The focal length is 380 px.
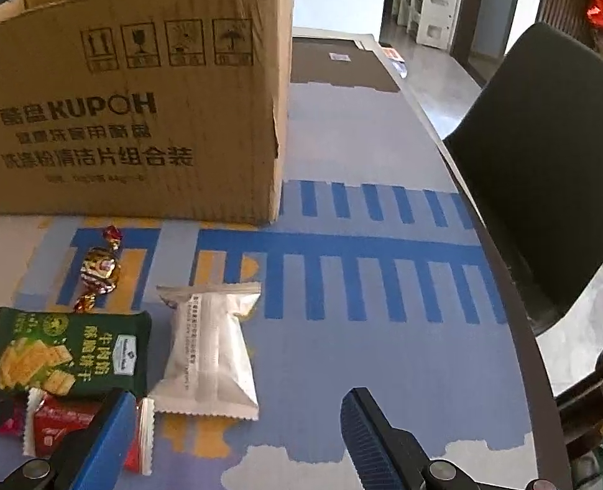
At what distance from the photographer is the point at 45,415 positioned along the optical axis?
12.7cm

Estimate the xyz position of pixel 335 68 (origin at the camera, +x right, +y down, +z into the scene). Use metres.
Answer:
(0.049, -0.225, 0.451)

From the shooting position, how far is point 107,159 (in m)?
0.199

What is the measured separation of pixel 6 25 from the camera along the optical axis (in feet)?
0.413

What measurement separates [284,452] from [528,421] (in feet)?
0.451

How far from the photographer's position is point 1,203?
0.222 m

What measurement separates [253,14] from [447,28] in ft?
11.842

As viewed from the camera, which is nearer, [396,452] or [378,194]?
[396,452]

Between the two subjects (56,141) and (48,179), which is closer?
(56,141)

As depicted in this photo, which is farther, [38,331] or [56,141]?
[56,141]

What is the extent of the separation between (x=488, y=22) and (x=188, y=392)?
3.574 meters

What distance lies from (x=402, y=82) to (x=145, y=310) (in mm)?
410

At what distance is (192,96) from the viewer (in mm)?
171

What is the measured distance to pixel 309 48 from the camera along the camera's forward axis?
50.4 centimetres

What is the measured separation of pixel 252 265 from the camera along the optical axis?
0.729ft

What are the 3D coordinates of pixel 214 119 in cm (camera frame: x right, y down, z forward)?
(-4.1, -6.4, 18.1)

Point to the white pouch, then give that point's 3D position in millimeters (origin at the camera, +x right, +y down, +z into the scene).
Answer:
[212,347], at (-38, 44, 159)

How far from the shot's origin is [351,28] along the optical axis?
1.235m
